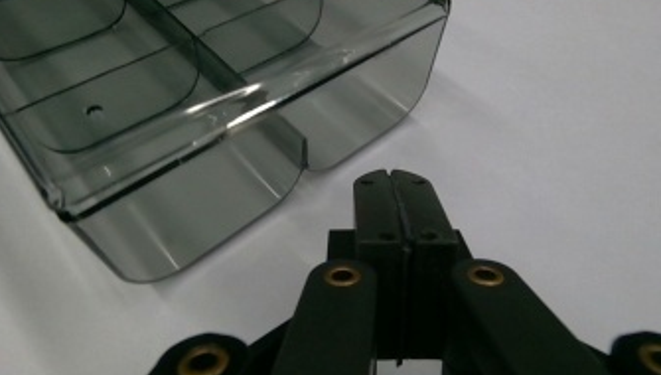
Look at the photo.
<question>Is it point (614, 229) or point (2, 308) that's closer to the camera?</question>
<answer>Point (2, 308)</answer>
<question>Tell me the distance from the viewpoint to point (612, 34).</question>
<answer>0.214m</answer>
<question>camera to point (73, 0) distance pls</question>
<answer>0.200m</answer>
<question>what depth is point (208, 237) at</question>
<answer>0.132m</answer>
<question>how far away is point (62, 237) from the camera in this shot</question>
<answer>0.136m</answer>
